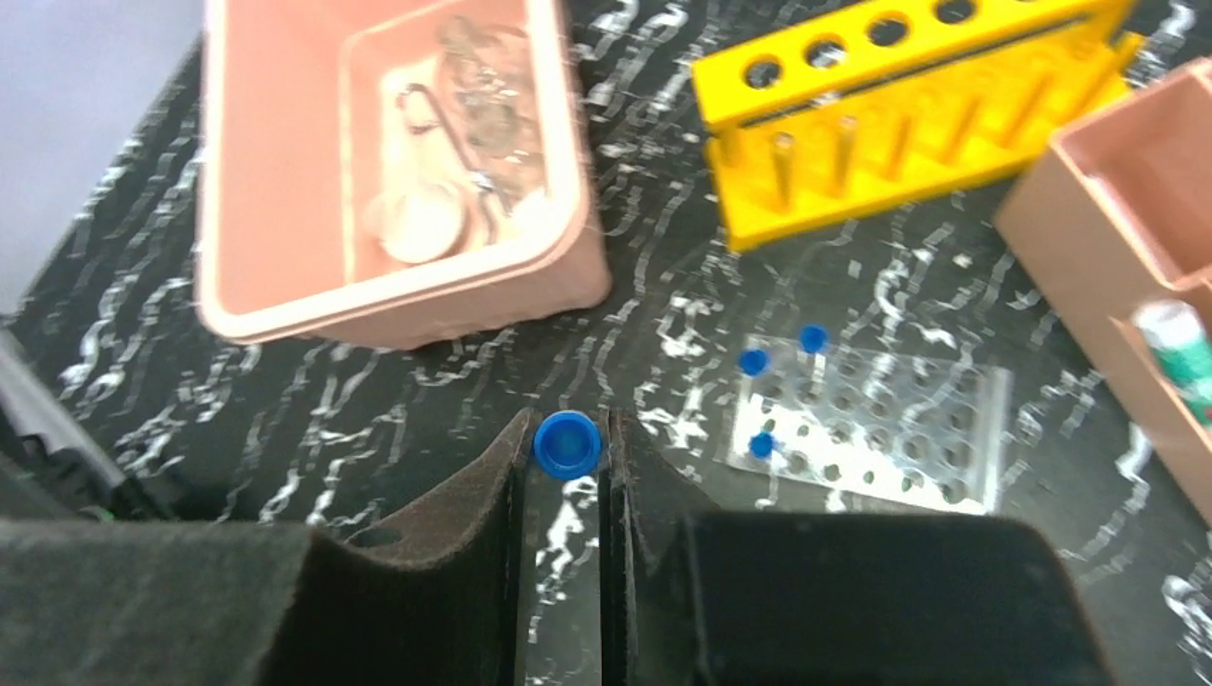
After turning the image a quarter turn clockwise, would the white lid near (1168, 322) sit below or above the blue cap near (566, 436)? Answer: below
To bring the white lid toward the blue cap near (566, 436), should the gripper drag it leftward in the image? Answer: yes
